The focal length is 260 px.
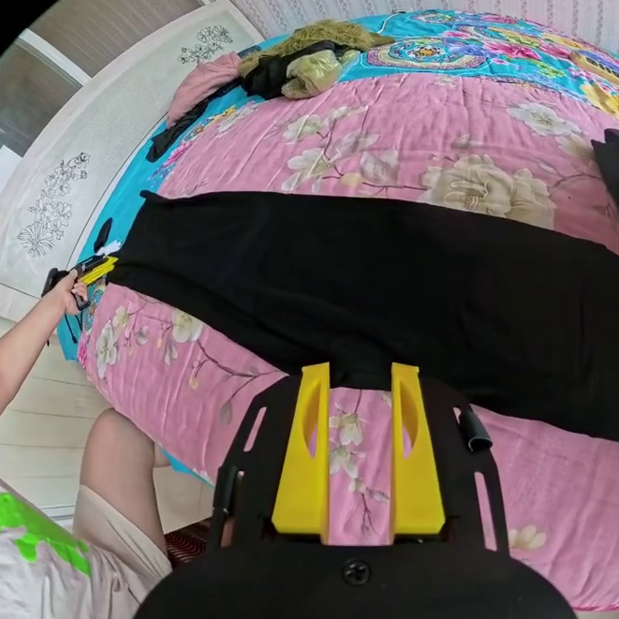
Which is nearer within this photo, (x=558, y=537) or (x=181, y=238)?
(x=558, y=537)

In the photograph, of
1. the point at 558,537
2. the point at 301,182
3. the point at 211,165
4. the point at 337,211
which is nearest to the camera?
the point at 558,537

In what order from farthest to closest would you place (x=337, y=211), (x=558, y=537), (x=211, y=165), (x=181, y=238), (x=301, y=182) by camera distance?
(x=211, y=165) → (x=181, y=238) → (x=301, y=182) → (x=337, y=211) → (x=558, y=537)

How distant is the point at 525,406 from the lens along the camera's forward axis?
0.173 m

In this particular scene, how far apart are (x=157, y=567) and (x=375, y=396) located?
540 mm

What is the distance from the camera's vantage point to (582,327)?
6.55 inches

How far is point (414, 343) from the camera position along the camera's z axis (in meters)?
0.244

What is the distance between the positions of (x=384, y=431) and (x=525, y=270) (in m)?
0.227

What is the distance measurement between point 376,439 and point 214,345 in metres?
0.246

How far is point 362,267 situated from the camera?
294 mm

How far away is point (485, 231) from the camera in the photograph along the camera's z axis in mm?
257

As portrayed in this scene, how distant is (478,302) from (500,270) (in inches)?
1.86

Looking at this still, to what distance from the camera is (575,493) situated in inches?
4.52

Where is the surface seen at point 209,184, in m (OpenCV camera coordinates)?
(-0.223, -0.278, 0.542)

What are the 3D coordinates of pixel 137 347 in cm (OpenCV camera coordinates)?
(-33.1, 5.5, 45.1)

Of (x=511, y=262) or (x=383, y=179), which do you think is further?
(x=383, y=179)

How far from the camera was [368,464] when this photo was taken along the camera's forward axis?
8.65 inches

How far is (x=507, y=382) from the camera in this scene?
190mm

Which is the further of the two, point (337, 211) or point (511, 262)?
point (337, 211)

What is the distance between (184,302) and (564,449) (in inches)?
20.76

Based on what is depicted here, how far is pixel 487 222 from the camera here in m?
0.262

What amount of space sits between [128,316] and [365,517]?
55.5cm

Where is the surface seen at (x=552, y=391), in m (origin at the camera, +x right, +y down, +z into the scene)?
(0.222, 0.064, 0.164)
